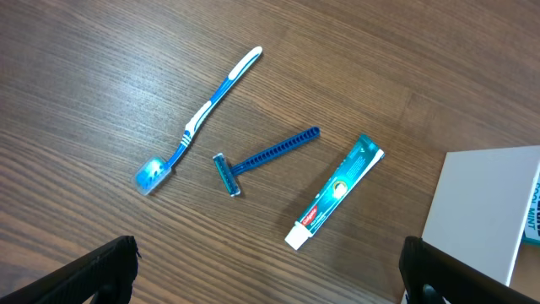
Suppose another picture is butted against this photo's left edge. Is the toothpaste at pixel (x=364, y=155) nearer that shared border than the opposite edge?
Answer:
no
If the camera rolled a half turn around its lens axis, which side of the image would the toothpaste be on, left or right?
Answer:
left
